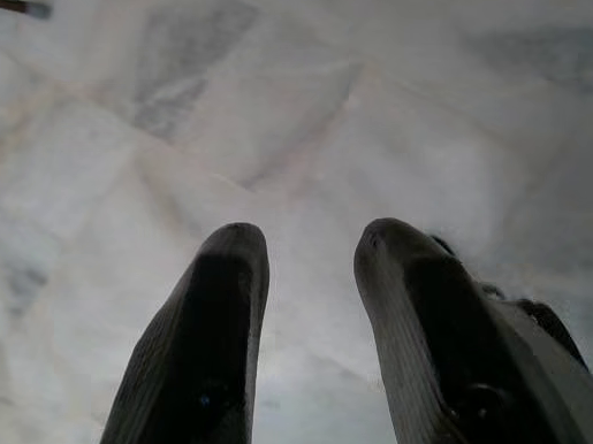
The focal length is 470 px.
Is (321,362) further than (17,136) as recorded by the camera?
No

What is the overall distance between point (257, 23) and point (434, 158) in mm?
337

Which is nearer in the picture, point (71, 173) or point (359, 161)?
point (359, 161)

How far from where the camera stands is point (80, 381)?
0.81 meters

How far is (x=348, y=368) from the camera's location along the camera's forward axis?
0.68m

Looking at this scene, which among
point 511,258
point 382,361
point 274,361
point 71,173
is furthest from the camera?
point 71,173

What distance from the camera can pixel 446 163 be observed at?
0.65 metres

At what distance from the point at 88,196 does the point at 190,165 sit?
203 millimetres

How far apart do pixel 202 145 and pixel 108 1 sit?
31.9cm

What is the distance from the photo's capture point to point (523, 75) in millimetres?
633

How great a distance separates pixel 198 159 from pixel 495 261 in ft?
1.49

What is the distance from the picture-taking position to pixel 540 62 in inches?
24.88

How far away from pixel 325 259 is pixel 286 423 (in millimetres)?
255

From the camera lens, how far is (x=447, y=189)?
65.0cm

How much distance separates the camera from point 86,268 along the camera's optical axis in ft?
2.60

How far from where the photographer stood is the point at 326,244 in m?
0.68

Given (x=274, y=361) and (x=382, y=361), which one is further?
(x=274, y=361)

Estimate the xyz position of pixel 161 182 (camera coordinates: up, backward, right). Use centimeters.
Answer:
(6.4, -74.8, -21.8)

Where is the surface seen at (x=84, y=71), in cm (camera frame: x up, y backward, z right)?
(25.9, -78.6, -36.6)

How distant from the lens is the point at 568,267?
24.63 inches

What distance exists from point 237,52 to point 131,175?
0.26m

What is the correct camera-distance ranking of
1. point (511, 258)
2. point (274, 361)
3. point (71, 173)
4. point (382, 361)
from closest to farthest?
point (382, 361), point (511, 258), point (274, 361), point (71, 173)

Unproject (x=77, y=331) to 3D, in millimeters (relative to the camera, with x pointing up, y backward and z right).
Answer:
(-190, -801, -379)
